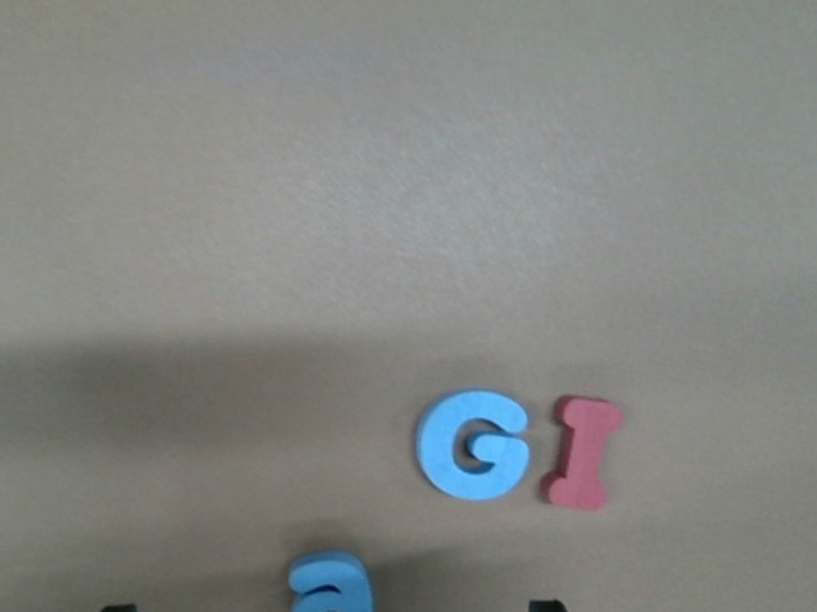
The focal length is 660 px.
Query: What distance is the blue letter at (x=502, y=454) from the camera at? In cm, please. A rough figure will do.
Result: Looks like 19 centimetres.
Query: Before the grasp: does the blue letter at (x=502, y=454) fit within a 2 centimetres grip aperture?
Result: nope
